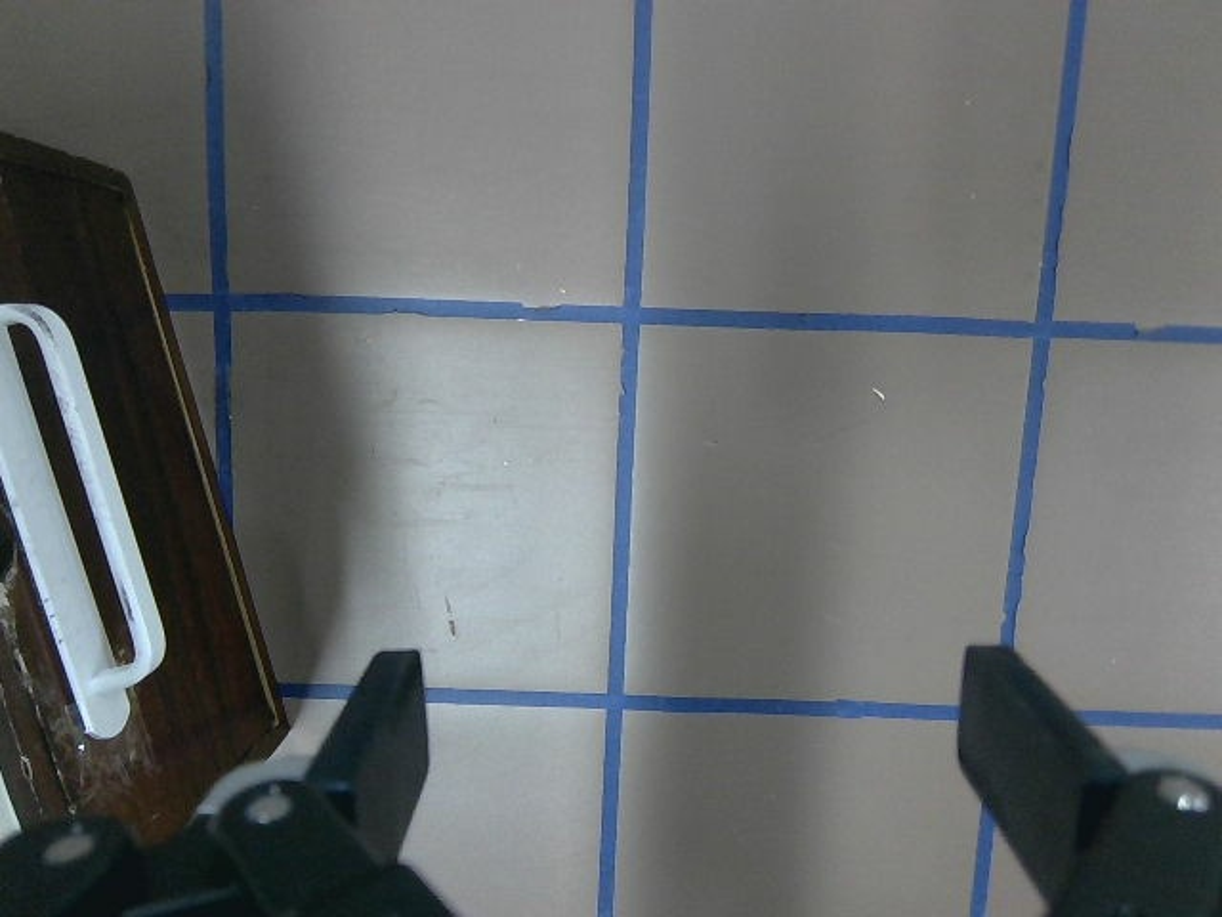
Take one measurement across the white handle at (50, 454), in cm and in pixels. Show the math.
Physical size: about 17.9 cm
Edge pixels: (5, 305), (129, 708)
Apparent size = sqrt((129 - 5)^2 + (708 - 305)^2) = 422 px
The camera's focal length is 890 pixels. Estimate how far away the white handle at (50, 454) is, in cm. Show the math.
Distance = focal length * physical size / apparent size = 890 * 17.9 / 422 = 37.8 cm
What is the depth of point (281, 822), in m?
0.10
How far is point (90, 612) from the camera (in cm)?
37.8
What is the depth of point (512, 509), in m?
0.53
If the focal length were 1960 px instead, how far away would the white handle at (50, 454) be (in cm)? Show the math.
Distance = focal length * physical size / apparent size = 1960 * 17.9 / 422 = 83.1 cm
